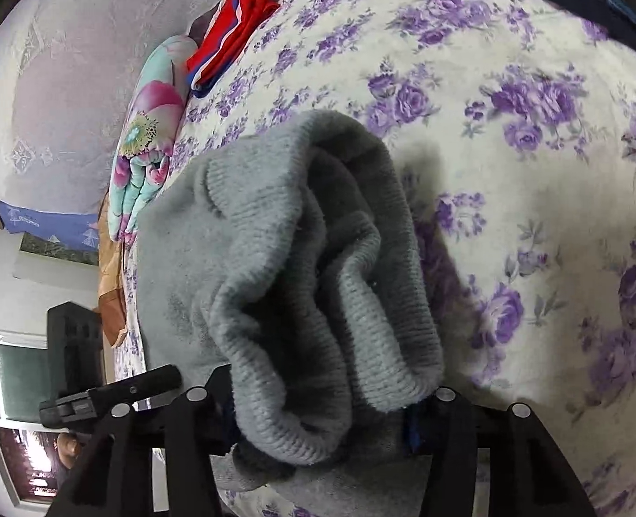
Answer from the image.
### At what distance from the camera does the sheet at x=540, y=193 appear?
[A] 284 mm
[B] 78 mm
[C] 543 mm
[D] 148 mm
B

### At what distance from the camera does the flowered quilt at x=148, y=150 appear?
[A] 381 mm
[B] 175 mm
A

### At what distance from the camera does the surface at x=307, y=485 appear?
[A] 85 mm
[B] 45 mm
A

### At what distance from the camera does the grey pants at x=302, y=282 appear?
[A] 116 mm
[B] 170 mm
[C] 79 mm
C

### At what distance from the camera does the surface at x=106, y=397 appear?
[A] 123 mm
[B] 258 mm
A

